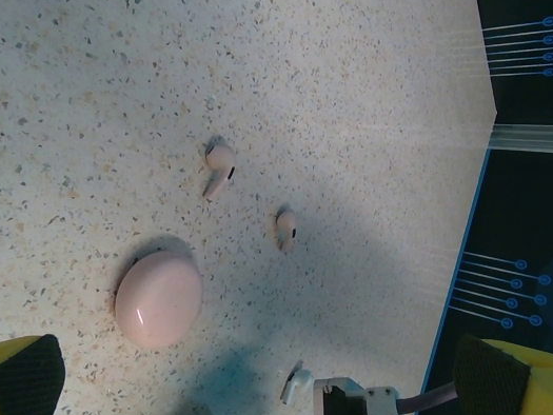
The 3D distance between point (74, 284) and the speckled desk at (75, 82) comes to 88 mm.
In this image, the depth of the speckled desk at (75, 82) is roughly 166 mm.
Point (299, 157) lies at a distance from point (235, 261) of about 93 mm.
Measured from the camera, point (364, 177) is 399 mm away.
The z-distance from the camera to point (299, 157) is 305 mm.
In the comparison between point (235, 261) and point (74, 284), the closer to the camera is point (74, 284).
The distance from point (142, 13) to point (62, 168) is 81 mm.
